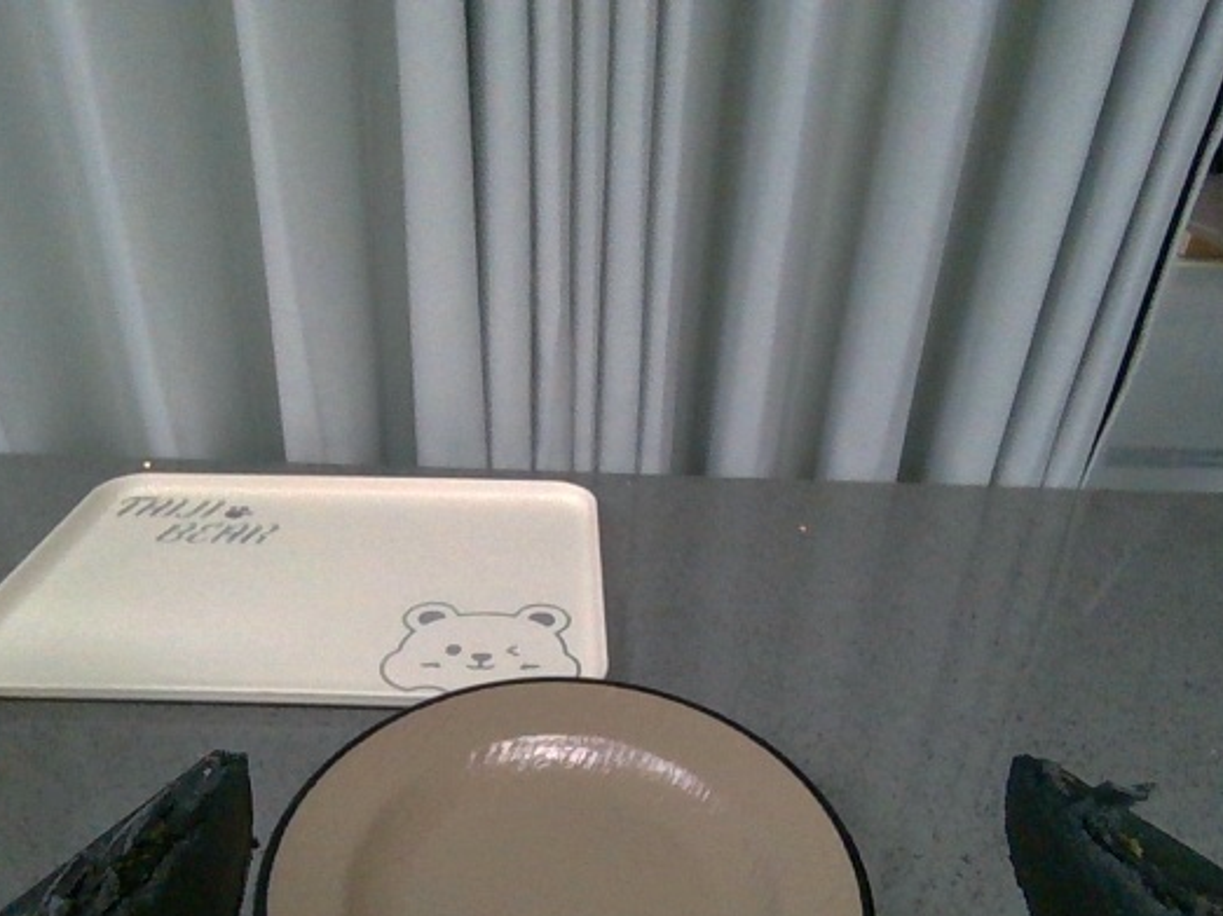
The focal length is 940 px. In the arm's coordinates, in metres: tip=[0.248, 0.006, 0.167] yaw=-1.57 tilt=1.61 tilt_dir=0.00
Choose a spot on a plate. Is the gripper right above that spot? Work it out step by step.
Plate: at (556, 900)
Going straight down, the gripper lands: below the image
Gap right in the image ≈ -0.004 m
Gap up in the image ≈ 0.189 m
Image right, in the arm's axes = (cos(yaw), sin(yaw)) = (cos(-1.57), sin(-1.57)) = (0.001, -1.000)
Image up, in the arm's axes = (-sin(yaw), cos(yaw)) = (1.000, 0.001)
Move = gap right × image right + gap up × image up = -0.004 × (0.001, -1.000) + 0.189 × (1.000, 0.001) = (0.189, 0.004) m
New position = tip + move = (0.248, 0.006) + (0.189, 0.004) = (0.437, 0.010) m
Length of the move = √(0.189² + 0.004²) = 0.189 m
Lined up (within 0.02 m)? 0.189 ≥ 0.02, so no
